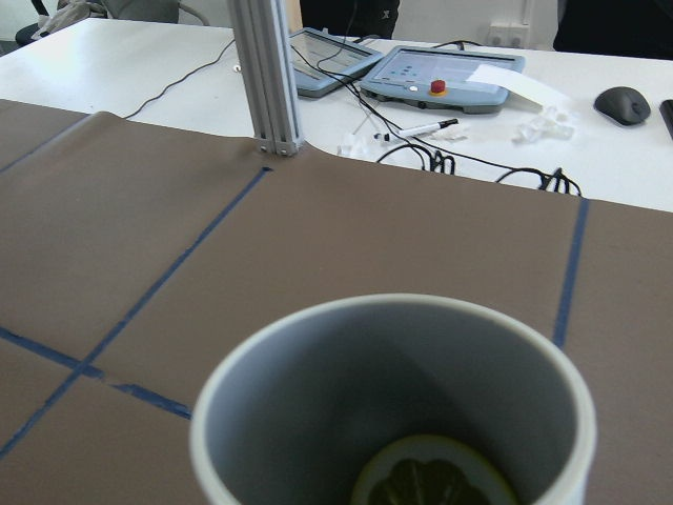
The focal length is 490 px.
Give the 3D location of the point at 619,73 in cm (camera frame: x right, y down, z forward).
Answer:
(58.0, -36.6, 99.7)

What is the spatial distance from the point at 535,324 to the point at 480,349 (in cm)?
32.9

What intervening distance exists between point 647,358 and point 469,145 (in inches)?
20.49

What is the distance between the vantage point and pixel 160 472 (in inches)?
14.77

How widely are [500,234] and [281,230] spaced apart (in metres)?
0.249

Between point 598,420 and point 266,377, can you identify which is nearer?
point 266,377

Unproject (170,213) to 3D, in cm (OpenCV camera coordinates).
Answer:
(-21.4, -4.8, 62.3)

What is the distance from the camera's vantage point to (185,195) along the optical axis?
0.649 m

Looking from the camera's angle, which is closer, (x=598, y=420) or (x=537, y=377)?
(x=537, y=377)

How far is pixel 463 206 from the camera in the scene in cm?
57.7

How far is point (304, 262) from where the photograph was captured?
533 mm

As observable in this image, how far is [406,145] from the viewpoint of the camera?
33.22 inches

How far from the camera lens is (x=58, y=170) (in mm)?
726

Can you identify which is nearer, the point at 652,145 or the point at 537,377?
the point at 537,377

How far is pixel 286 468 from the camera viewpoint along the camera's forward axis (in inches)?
6.04

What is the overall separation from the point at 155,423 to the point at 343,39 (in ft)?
3.359

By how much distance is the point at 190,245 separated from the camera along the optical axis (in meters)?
0.572

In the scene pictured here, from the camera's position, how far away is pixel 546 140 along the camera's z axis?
0.841 meters

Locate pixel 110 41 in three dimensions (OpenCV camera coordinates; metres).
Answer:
(-0.672, -0.619, 1.435)

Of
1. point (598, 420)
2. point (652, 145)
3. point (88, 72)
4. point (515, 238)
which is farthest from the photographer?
point (88, 72)

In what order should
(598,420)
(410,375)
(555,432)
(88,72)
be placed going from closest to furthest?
(555,432)
(410,375)
(598,420)
(88,72)

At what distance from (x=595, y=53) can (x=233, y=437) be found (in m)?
1.553

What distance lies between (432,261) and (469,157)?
37.1 cm
